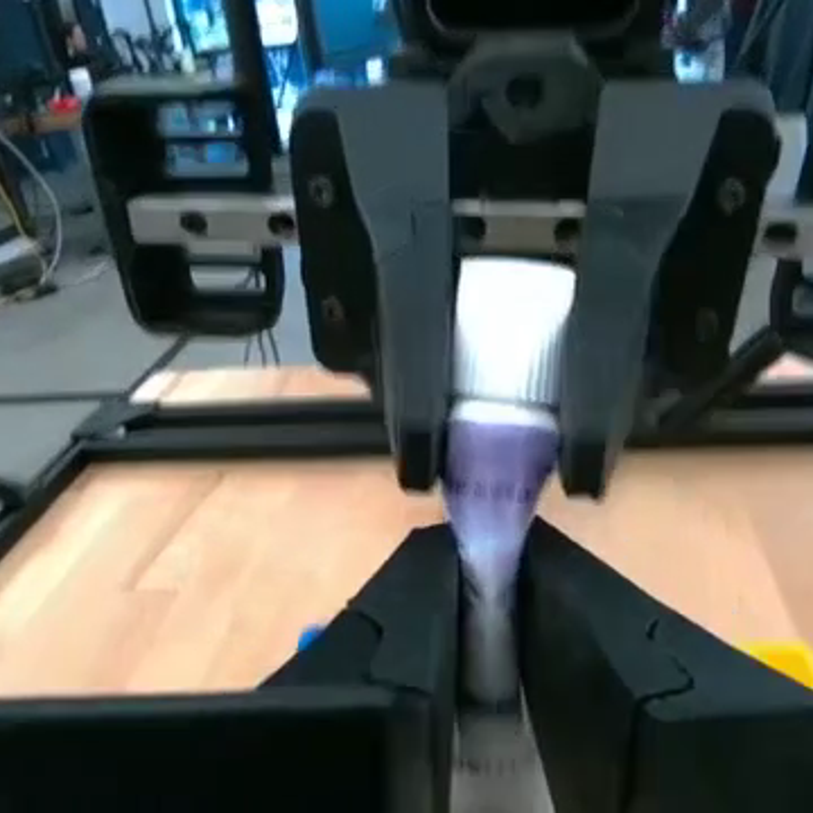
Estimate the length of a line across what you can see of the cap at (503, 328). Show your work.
Actual span ≈ 1.4 cm
Edges: (458, 323), (561, 335)
Apparent span = sqrt((561 - 458)^2 + (335 - 323)^2) = 104 px
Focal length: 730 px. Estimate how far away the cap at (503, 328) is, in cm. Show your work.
Depth = focal length * actual span / apparent span = 730 * 1.4 / 104 = 9.8 cm
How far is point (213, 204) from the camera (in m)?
0.157
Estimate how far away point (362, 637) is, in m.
0.069
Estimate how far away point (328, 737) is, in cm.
3.5
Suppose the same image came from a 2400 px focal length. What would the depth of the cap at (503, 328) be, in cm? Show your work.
Depth = focal length * actual span / apparent span = 2400 * 1.4 / 104 = 32.3 cm
